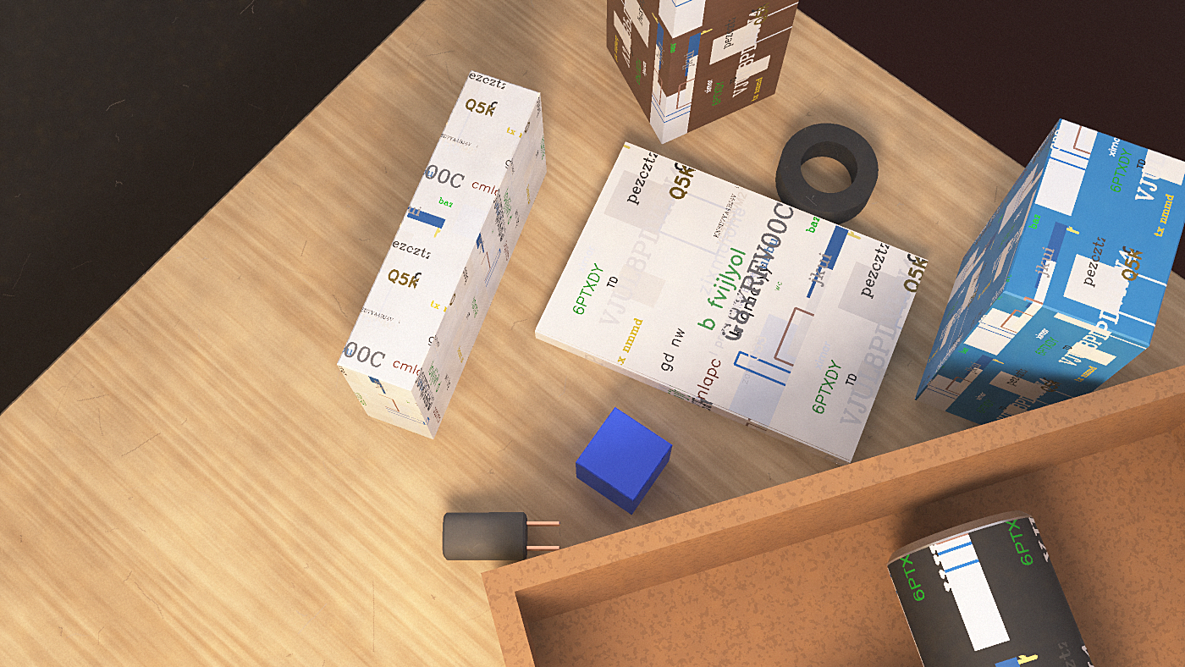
Question: please estimate depth for the cube at <623, 460>
Answer: 666mm

Question: please estimate depth for the box at <448, 256>
Answer: 640mm

Question: please estimate depth for the point at <845, 222>
Answer: 747mm

Question: please estimate depth for the point at <642, 299>
Answer: 719mm

Question: please estimate depth for the point at <961, 425>
Answer: 708mm

Question: please estimate depth for the book at <734, 302>
Answer: 718mm

